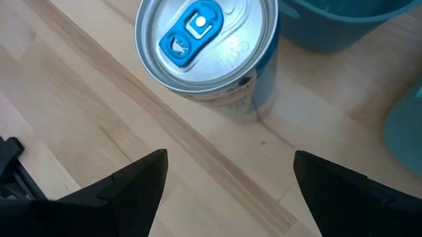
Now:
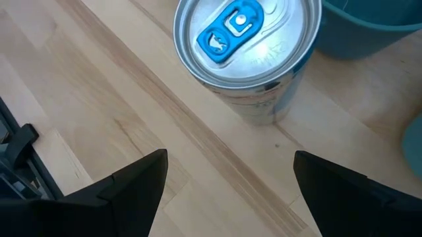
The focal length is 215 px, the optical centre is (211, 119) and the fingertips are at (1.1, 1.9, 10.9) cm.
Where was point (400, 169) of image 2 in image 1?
[385, 158]
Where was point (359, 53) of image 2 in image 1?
[336, 46]
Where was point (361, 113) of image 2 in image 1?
[343, 105]
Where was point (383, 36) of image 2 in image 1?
[355, 28]
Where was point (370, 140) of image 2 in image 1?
[355, 131]
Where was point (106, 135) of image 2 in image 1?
[93, 143]
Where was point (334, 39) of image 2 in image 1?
[310, 33]
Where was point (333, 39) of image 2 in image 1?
[309, 34]
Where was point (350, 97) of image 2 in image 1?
[331, 89]
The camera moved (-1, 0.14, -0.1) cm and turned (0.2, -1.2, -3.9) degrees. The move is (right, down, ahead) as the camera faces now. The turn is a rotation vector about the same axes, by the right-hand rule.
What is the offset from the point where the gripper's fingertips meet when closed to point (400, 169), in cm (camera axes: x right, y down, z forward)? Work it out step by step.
Match in image 1: (385, 158)
Lens distortion: small, but there's too little parallax to triangulate reliably
Estimated depth ≈ 16.6 cm
Right of the camera ≈ 14.8 cm
Down from the camera ≈ 3.9 cm
Offset = (right, down, depth) - fingertips = (14.8, 3.9, 16.6) - (1.1, 1.9, 10.9) = (13.7, 2.0, 5.7) cm
Would the fingertips close on that exact spot? no
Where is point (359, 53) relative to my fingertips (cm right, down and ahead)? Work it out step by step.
Match in image 1: (336, 46)
Lens distortion: small
Without the rotation = (336, 46) rotated by (-0.2, 1.2, 3.9) degrees = (347, 55)
Parallax in x = 347 - 359 = -12 px
Pixels from centre = 347 - 211 = 136 px
Depth = (focal length × move right - pixels from centre × move ahead) / parallax = (215 × (-1) - 136 × (-0.1)) / (-12) = (-215 - (-13.6)) / (-12) = -201.4 / (-12) = 16.8 cm
Right of the camera ≈ 11.7 cm
Down from the camera ≈ -5.3 cm
Offset = (right, down, depth) - fingertips = (11.7, -5.3, 16.8) - (1.1, 1.9, 10.9) = (10.6, -7.2, 5.9) cm
Would the fingertips close on that exact spot? no
